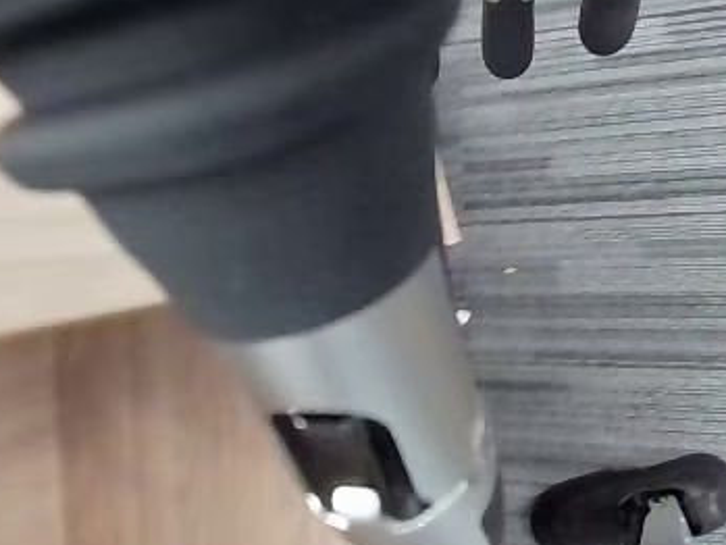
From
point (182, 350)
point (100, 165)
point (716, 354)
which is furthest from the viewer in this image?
point (182, 350)

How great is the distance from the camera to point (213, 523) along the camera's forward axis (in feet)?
2.18

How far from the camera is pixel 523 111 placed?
1.940 feet

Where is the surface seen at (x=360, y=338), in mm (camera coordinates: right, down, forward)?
(0, 6, 63)

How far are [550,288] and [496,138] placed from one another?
0.514 ft

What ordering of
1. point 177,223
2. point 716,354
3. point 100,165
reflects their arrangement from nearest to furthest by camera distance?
point 100,165 → point 177,223 → point 716,354

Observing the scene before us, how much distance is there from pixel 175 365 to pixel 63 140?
647mm

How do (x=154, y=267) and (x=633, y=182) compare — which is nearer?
(x=154, y=267)

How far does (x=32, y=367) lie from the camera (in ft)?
2.30

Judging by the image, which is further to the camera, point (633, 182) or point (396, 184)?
point (633, 182)

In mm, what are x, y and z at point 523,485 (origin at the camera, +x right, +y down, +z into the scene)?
(157, 208, 614)

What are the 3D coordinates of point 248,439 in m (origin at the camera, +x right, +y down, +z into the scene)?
(-0.110, 0.163, 0.645)

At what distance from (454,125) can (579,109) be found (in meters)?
0.12

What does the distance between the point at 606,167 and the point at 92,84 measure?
0.57 meters

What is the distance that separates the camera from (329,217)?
70mm

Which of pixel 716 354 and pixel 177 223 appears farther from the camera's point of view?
pixel 716 354

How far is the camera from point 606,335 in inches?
22.45

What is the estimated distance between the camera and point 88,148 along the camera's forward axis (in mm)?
53

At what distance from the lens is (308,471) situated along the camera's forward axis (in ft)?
0.24

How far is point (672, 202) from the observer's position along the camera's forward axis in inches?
21.10

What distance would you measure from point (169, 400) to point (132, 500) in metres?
0.12

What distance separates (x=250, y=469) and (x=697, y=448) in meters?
0.42

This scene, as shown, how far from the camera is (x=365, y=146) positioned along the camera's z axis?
7.0 cm
